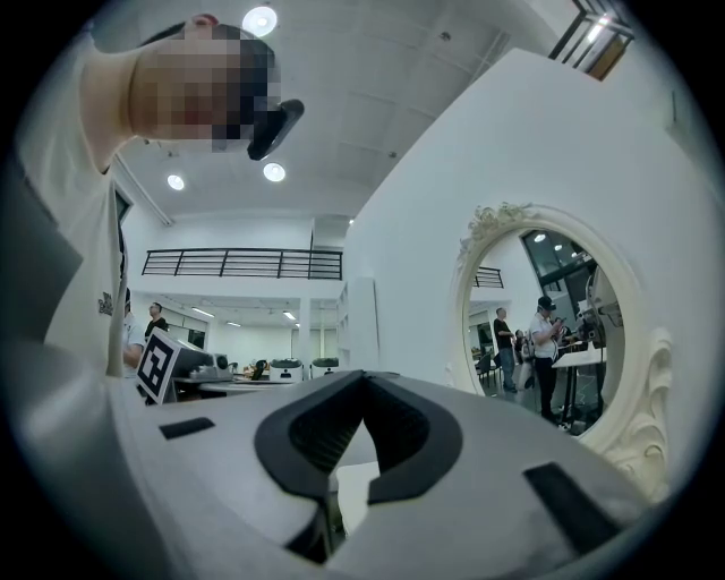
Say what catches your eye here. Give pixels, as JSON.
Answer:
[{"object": "oval ornate mirror", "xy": [553, 329]}]

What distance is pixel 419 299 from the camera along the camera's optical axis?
796mm

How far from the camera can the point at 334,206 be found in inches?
172.56

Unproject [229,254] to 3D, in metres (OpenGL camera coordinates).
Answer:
(-3.318, 0.797, -3.568)

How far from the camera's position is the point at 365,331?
141.8 centimetres

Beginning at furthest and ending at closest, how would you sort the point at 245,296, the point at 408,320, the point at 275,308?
the point at 275,308
the point at 245,296
the point at 408,320

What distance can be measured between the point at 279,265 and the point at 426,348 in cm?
387.9

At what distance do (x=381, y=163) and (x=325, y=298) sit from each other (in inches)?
146.81

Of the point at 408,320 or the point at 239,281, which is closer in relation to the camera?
the point at 408,320

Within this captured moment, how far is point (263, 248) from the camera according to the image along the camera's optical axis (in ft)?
12.581

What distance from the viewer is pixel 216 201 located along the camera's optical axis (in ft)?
12.045

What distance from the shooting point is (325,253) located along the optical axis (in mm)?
4139

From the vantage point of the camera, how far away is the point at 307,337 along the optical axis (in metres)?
3.353

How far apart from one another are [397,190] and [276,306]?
4086 millimetres

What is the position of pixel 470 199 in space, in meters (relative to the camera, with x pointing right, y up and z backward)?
(0.347, 0.281, -0.469)

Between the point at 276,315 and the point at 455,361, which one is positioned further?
the point at 276,315

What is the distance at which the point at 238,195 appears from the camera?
3.827 m

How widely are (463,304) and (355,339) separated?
1016mm
